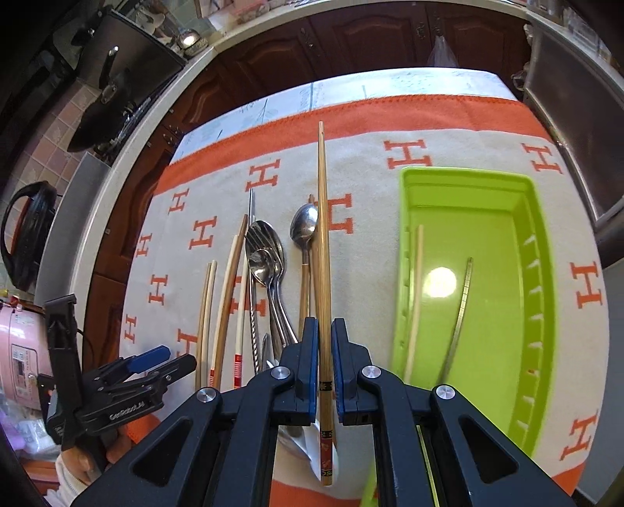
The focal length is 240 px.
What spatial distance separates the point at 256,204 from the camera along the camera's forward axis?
26.6 centimetres

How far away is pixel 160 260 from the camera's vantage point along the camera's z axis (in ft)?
1.004

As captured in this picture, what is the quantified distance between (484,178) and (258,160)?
0.884 ft

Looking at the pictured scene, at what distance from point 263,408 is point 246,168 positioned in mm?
306

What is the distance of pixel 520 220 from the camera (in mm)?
151

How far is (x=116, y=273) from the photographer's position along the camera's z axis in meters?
0.384

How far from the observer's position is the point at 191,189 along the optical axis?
13.05 inches

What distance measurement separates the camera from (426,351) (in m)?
0.162

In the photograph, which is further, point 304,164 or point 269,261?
point 304,164

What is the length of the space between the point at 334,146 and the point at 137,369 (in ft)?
1.138

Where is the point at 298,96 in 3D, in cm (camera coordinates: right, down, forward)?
(-4.2, -29.3, 32.9)

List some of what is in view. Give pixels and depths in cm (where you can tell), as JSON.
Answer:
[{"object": "metal chopstick", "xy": [462, 308], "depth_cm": 16.0}, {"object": "brown wooden chopstick", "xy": [323, 242]}, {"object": "pale chopstick", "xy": [416, 289], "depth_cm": 17.5}, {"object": "pink appliance", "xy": [20, 351]}, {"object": "green tray", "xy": [542, 273]}]

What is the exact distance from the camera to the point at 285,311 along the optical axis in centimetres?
21.3

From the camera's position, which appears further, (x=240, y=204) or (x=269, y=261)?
(x=240, y=204)

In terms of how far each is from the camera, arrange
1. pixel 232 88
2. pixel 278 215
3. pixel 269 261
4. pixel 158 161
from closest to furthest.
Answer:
pixel 269 261
pixel 278 215
pixel 158 161
pixel 232 88

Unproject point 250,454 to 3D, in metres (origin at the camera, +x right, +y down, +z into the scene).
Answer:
(-0.018, 0.046, 0.044)

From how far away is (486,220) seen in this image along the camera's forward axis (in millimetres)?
173

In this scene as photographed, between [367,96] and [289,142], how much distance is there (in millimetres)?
138
